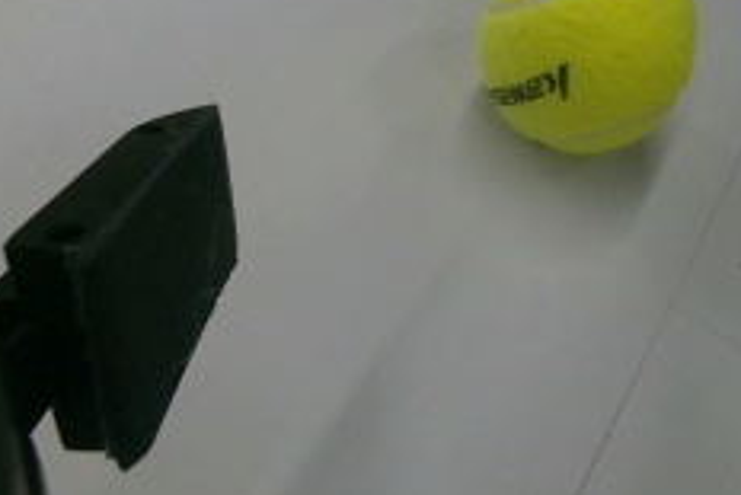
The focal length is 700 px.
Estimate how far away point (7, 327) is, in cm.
7.2
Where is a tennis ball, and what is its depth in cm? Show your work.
Location: (589, 17)
Opposite edges: (480, 41), (694, 41)
Size in pixels = 694 - 480 = 214 px
Real size ≈ 6.2 cm
Distance from the camera = focal length × real size / size in pixels = 700 × 6.2 / 214 = 20.3 cm
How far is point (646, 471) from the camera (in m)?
0.183
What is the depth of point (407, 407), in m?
0.180
